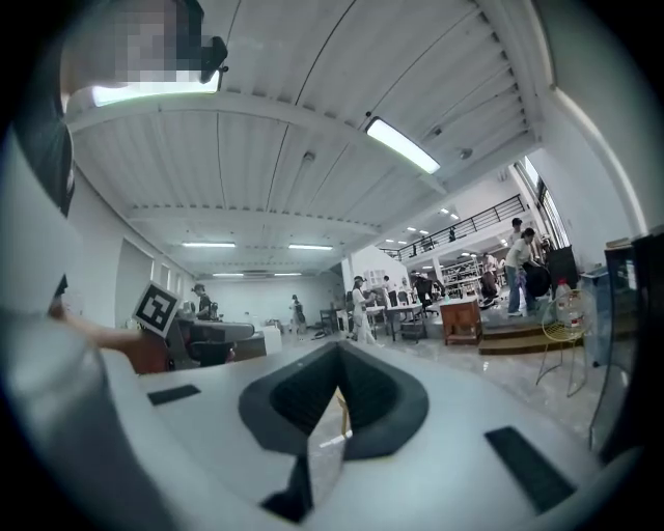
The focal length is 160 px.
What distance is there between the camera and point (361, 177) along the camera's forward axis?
2.26m

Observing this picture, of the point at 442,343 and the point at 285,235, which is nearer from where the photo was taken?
the point at 442,343

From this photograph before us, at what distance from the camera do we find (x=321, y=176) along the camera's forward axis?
2.12m

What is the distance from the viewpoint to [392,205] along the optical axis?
10.341ft

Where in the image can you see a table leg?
(342, 411)

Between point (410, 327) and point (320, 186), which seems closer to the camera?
point (320, 186)

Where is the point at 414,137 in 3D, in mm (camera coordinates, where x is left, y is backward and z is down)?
(-974, -1553, -1603)

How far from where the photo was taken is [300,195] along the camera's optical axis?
245.9 centimetres

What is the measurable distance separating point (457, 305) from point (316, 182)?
118.54 inches

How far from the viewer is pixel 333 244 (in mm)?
4904

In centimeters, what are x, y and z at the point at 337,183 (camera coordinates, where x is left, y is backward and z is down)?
(0.9, -230.4, -125.8)

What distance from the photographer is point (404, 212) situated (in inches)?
132.50

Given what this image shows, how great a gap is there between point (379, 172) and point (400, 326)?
11.038ft

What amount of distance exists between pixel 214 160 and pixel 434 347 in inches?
173.04

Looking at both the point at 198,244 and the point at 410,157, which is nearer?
the point at 410,157

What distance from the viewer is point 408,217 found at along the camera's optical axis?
3282 mm

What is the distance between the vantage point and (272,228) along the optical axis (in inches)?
132.18

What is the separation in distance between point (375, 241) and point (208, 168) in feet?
13.09
